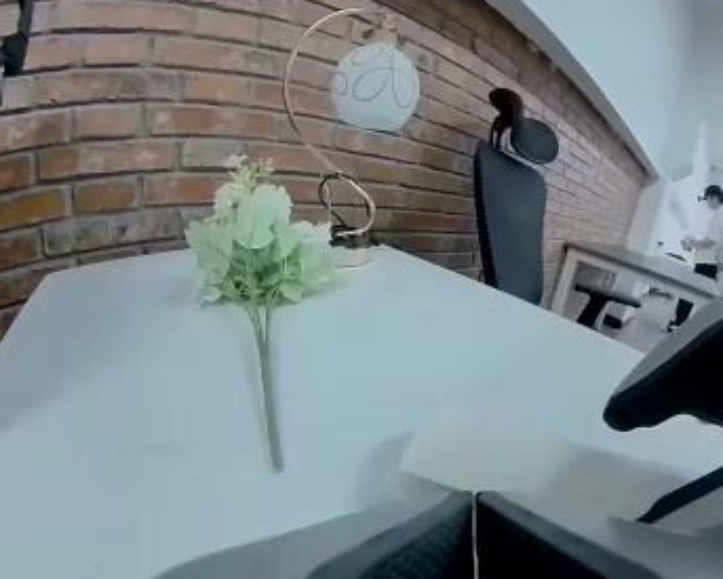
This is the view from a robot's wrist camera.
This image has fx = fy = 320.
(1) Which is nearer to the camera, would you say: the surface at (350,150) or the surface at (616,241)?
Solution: The surface at (350,150).
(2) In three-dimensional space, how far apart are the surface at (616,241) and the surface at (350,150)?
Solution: Approx. 230.1 cm.
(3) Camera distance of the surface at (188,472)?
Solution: Approx. 15.0 cm.
